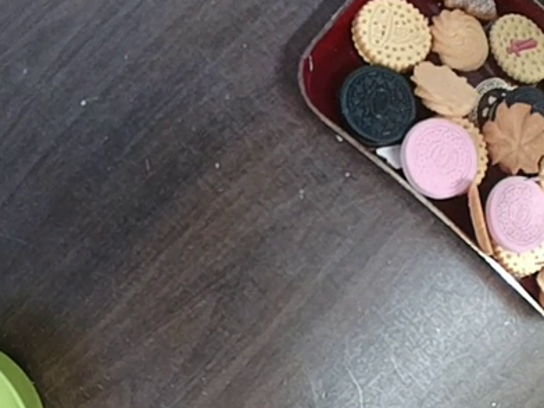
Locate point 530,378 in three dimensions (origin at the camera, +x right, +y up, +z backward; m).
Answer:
(0.173, -0.110, -0.261)

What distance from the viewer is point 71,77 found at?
10.31 inches

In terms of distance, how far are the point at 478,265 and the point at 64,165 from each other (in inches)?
10.05

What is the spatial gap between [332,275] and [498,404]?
143 mm

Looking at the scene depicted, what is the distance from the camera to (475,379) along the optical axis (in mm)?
259

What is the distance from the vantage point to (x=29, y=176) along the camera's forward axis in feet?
0.837

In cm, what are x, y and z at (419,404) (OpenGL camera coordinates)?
(9.2, -11.9, -25.6)

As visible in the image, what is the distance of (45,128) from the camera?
25.8 centimetres

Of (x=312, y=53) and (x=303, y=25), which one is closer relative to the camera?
(x=312, y=53)

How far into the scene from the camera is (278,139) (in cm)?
26.5

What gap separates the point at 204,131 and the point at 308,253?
0.091 meters

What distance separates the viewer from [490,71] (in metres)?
0.273

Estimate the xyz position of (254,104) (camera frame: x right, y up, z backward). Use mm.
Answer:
(-10, 57, -266)

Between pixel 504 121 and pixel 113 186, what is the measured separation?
0.231 metres

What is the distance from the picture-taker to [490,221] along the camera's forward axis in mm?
248

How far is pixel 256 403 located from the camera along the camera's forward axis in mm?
251

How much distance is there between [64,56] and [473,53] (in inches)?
9.92

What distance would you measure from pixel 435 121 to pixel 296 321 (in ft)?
0.447

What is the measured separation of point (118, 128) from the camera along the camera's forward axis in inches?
10.26
